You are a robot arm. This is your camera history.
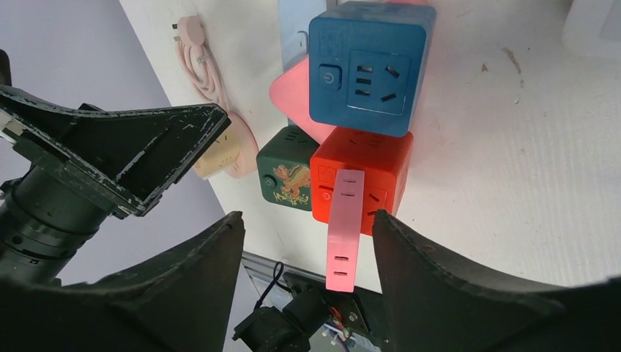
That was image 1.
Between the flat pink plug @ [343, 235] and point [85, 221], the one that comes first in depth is the flat pink plug @ [343, 235].
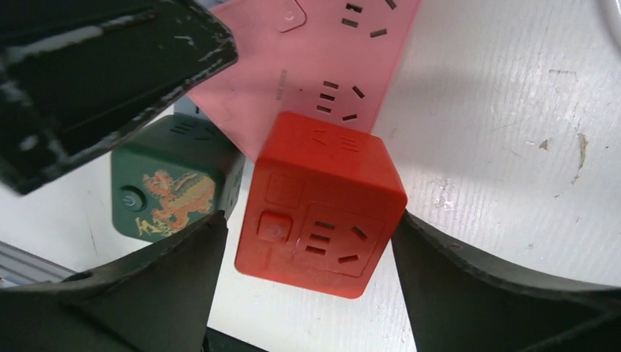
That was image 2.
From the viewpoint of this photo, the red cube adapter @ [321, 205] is 0.113 meters away.
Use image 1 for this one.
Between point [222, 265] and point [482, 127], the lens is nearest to point [222, 265].
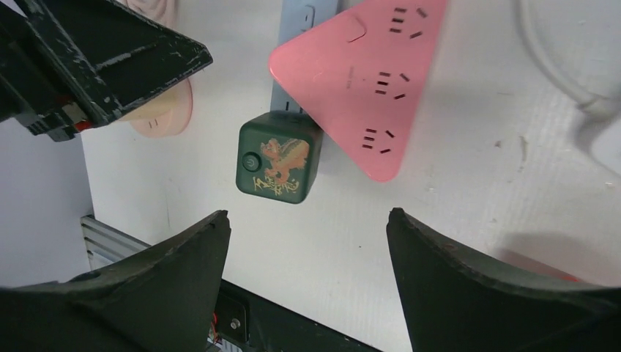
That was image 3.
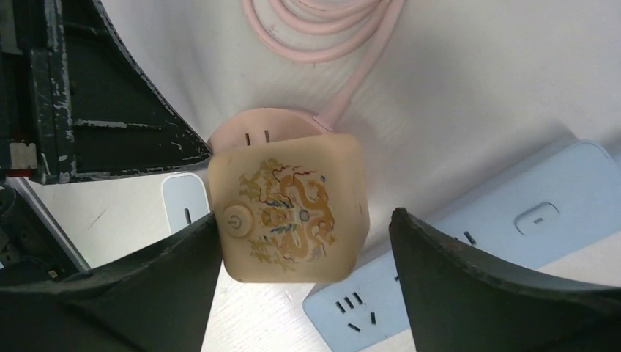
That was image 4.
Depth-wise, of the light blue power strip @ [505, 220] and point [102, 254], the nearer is the light blue power strip @ [505, 220].
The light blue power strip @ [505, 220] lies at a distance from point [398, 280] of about 0.062 meters.
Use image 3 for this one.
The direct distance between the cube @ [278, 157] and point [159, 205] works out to 0.311 meters.
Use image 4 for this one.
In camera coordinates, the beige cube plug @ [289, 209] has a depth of 0.117 meters.
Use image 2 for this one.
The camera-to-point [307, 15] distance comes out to 0.135 meters.
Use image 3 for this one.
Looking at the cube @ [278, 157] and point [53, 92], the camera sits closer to point [53, 92].
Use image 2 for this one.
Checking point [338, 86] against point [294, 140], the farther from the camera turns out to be point [338, 86].
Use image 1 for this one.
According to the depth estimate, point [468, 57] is 0.208 meters from the camera.
